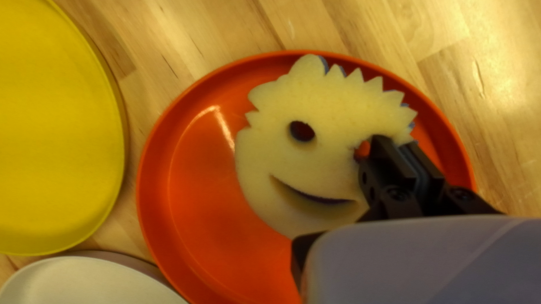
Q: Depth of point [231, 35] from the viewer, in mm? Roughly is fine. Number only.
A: 210
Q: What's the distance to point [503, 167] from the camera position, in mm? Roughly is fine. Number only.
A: 213
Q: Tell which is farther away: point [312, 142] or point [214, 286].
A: point [214, 286]
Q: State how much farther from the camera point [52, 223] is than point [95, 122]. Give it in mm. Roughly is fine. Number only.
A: 40
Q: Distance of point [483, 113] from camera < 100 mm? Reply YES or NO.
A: NO.
